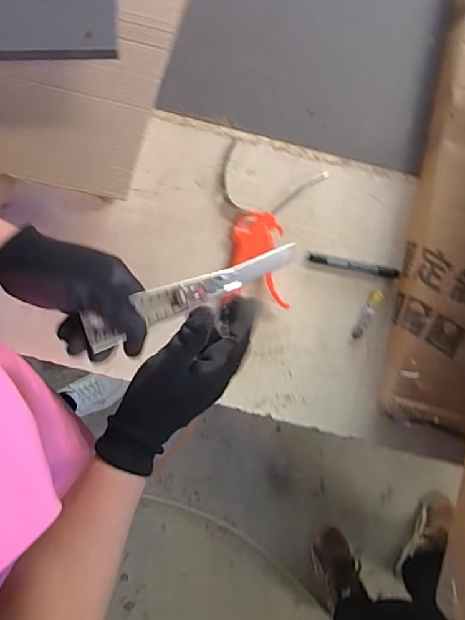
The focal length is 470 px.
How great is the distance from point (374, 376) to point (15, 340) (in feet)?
1.554

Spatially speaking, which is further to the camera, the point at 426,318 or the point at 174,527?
the point at 174,527

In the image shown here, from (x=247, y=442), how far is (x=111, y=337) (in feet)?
3.219

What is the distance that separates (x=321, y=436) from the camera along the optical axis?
131.3 centimetres

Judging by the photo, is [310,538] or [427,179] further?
[310,538]

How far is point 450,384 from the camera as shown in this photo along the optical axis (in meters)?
0.607

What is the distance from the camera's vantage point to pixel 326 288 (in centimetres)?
66.5

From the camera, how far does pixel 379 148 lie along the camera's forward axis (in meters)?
0.701

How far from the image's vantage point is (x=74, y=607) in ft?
1.133

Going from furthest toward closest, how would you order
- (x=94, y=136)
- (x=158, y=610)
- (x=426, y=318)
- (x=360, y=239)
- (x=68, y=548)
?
(x=158, y=610), (x=360, y=239), (x=426, y=318), (x=94, y=136), (x=68, y=548)

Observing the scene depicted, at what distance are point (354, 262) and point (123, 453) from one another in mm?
429

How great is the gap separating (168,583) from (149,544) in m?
0.099

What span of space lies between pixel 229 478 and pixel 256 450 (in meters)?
0.099

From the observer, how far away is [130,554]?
121.6cm

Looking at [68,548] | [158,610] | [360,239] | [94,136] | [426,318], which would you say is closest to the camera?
[68,548]

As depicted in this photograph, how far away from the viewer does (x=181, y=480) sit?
1262 millimetres

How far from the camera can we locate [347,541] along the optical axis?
1.270 m

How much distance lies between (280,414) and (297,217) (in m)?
0.273

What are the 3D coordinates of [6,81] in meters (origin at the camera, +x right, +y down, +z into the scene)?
(-0.269, -0.272, 0.515)

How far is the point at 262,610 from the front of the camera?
4.096 ft

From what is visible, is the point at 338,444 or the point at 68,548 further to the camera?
the point at 338,444

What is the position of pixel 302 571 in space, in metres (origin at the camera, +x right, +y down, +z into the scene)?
(0.169, 0.636, 1.272)

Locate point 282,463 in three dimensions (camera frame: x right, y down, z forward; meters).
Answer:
(0.129, 0.394, 1.303)
